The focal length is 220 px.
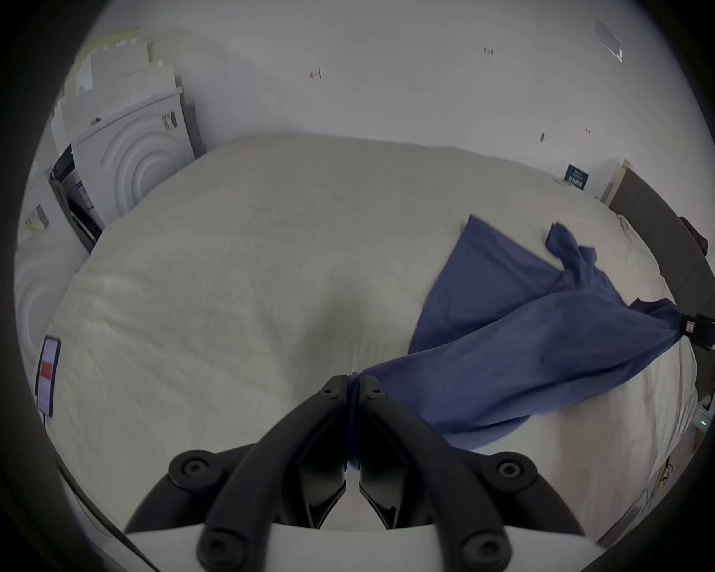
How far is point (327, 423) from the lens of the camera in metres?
0.070

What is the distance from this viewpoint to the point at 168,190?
43.6cm

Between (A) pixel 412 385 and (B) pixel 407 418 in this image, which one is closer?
(B) pixel 407 418

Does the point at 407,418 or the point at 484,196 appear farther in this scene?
the point at 484,196

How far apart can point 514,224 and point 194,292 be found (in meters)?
0.577

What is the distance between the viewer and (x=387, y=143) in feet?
2.262

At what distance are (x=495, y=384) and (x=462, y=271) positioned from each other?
15.4 cm

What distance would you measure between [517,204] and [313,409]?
60.4 centimetres

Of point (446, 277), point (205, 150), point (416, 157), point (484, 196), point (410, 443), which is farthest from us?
point (205, 150)

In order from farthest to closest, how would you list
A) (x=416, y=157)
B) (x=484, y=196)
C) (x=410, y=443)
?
(x=416, y=157) → (x=484, y=196) → (x=410, y=443)

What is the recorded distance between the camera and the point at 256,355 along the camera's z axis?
0.205m

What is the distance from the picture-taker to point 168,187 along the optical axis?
44.9 centimetres

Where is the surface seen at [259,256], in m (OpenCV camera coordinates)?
(-0.137, -0.040, 0.288)

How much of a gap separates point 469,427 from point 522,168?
988 millimetres

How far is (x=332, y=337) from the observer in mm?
224

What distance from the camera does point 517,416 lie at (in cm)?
16.4

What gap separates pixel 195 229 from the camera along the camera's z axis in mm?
325

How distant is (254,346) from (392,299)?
0.160 m

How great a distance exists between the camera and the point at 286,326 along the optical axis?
8.95 inches

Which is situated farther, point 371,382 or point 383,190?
point 383,190

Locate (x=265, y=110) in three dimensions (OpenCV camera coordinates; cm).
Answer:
(-38.9, -74.8, 69.7)

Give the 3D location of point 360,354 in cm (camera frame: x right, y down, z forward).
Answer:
(0.3, 6.7, 21.3)

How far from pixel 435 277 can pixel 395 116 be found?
0.772m
